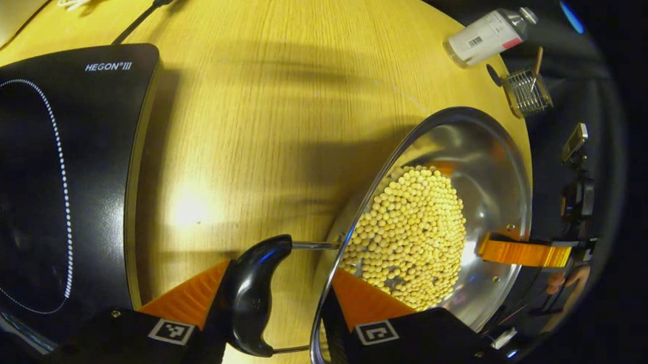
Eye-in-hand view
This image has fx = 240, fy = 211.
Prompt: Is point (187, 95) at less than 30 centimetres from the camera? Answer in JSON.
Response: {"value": true}

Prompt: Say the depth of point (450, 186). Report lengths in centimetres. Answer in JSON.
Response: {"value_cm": 22.2}

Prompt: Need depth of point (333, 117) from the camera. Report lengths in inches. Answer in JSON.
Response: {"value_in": 7.1}

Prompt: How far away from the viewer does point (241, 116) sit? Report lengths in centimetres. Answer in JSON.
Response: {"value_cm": 15.1}

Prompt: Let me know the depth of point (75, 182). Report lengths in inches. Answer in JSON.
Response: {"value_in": 2.8}

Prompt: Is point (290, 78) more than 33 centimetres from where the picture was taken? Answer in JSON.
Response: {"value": false}

